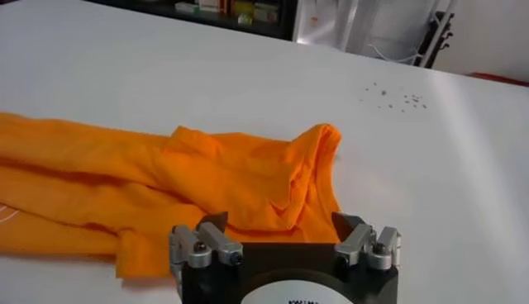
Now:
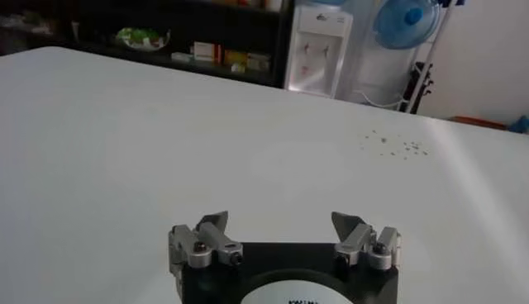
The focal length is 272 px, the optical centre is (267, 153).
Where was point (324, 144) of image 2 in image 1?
[323, 95]
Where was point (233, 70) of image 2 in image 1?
[240, 21]
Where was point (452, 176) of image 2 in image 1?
[448, 128]
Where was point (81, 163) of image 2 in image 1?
[89, 112]
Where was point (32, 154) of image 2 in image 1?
[43, 103]
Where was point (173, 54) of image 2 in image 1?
[177, 5]
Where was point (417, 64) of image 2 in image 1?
[436, 14]
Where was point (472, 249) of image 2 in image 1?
[453, 194]
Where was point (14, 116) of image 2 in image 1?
[22, 66]
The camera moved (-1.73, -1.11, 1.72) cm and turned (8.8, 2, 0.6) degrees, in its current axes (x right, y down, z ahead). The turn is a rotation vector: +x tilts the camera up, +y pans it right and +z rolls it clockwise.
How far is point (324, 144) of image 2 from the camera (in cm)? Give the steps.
Same point in image 1: (323, 95)
Lens distortion: small
Corrected for the turn = (323, 95) rotated by (-8.8, -2, -0.6) degrees = (312, 137)
Shift in x = 312 − 324 = -12 px
Pixels from centre = 312 − 267 = 45 px
Depth = (focal length × move right − pixels from centre × move ahead) ÷ shift = (272 × (-1.73) − 45 × 1.72) ÷ (-12) = (-470.56 − 77.4) ÷ (-12) = -547.96 ÷ (-12) = 45.7 cm
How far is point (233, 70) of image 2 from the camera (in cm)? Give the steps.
Same point in image 1: (240, 21)
Lens distortion: small
Corrected for the turn = (240, 21) rotated by (-8.8, -2, -0.6) degrees = (231, 69)
Shift in x = 231 − 233 = -2 px, too small to triangulate
Estimated depth ≈ 171.0 cm
